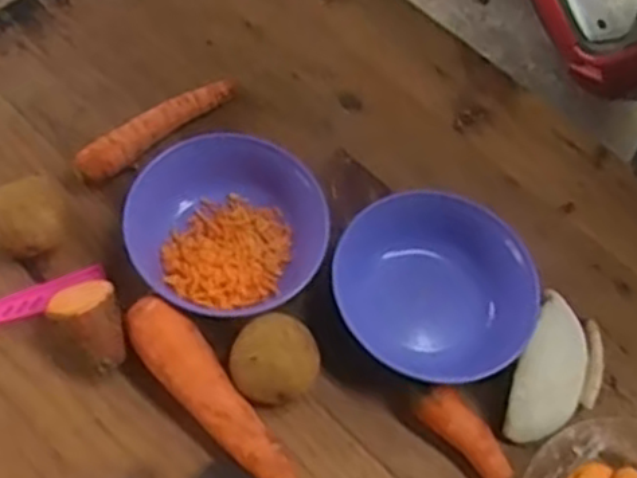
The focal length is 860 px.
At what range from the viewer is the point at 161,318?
23.66 inches

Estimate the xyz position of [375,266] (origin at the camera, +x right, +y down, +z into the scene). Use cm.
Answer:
(4.3, 2.1, 65.8)

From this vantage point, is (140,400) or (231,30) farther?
(231,30)

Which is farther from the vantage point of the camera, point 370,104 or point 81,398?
point 370,104

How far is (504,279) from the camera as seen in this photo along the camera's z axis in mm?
646

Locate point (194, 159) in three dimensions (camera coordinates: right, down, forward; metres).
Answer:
(-0.097, -0.062, 0.664)

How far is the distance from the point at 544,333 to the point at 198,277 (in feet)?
0.840

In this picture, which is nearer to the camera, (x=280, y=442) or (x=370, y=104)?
(x=280, y=442)

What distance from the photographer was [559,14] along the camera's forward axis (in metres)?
1.751

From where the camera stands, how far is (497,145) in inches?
30.86

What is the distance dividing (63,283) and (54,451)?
124mm

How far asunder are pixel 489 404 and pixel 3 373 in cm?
35.2

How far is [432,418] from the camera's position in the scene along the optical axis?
621 mm

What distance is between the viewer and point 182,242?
0.670 m

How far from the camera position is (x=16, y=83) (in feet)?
2.409

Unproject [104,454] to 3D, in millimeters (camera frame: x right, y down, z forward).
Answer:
(-147, 148, 592)

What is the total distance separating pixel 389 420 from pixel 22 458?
26.1cm

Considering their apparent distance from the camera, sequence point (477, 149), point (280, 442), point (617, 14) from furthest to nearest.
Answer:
1. point (617, 14)
2. point (477, 149)
3. point (280, 442)

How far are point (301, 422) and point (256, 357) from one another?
70 mm

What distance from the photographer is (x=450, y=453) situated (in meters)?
0.637

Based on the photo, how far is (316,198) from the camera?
65.0 centimetres

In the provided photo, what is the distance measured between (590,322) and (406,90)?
26.0 centimetres

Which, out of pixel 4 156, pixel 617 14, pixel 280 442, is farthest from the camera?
pixel 617 14
